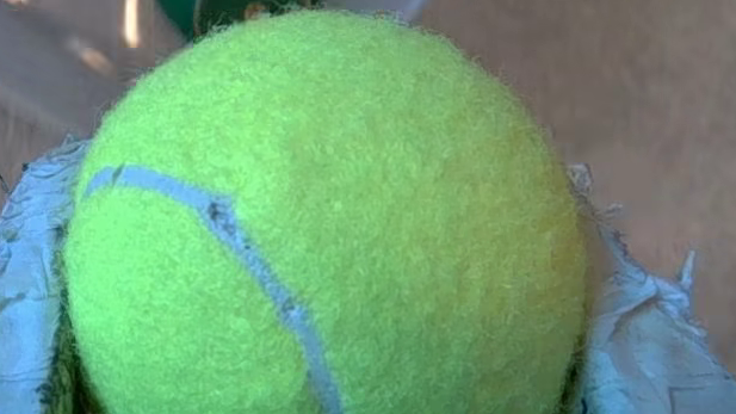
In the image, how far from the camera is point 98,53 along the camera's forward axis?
30.9cm

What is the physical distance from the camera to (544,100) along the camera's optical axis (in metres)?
0.403

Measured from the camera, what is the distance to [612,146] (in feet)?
1.411

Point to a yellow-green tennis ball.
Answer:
[321, 276]

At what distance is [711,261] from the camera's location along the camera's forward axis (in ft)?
1.620

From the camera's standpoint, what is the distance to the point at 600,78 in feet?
1.345

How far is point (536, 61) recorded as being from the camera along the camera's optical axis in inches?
15.43

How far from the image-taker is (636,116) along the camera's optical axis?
0.428 m

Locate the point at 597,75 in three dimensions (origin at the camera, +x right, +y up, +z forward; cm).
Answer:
(11.1, 6.5, 40.8)

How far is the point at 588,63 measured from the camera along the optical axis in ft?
1.324

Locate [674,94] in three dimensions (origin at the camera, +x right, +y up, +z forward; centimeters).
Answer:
(15.6, 5.8, 43.1)
